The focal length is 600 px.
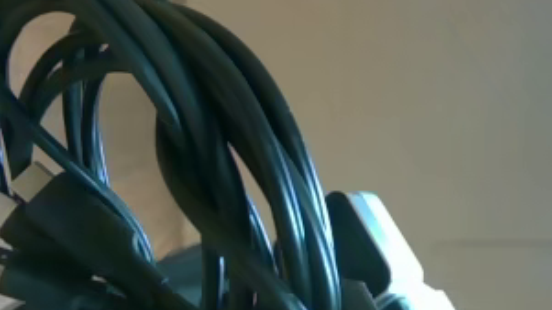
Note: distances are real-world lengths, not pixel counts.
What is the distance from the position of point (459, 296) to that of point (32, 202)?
905mm

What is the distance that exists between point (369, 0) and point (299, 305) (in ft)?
2.804

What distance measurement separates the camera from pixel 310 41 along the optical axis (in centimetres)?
91.1

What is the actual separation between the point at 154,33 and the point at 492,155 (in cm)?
88.3

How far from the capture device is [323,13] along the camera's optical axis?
90.2 cm

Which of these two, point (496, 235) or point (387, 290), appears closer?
point (387, 290)

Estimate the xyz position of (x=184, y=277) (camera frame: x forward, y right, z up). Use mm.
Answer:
(215, -31, -42)

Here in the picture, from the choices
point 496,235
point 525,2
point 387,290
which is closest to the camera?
point 387,290

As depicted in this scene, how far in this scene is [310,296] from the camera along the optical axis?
9.0cm

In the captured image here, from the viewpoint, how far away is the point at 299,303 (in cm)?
8.8

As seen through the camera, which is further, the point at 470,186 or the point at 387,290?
the point at 470,186

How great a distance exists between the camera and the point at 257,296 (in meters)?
0.089

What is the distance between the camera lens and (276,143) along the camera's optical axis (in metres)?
0.093

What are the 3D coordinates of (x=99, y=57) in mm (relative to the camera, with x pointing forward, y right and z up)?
(113, -33, 18)

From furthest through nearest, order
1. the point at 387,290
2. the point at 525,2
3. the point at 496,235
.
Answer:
1. the point at 496,235
2. the point at 525,2
3. the point at 387,290

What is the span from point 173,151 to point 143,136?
68.6 centimetres

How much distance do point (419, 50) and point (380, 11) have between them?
8.4 centimetres

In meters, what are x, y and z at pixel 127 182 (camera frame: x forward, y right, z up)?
(0.722, -0.173, -0.030)

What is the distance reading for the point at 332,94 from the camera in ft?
3.012

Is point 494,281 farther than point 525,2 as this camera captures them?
Yes

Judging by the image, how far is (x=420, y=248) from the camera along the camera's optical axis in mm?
942

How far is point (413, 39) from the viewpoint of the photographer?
89.1 cm

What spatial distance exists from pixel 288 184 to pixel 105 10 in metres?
0.043
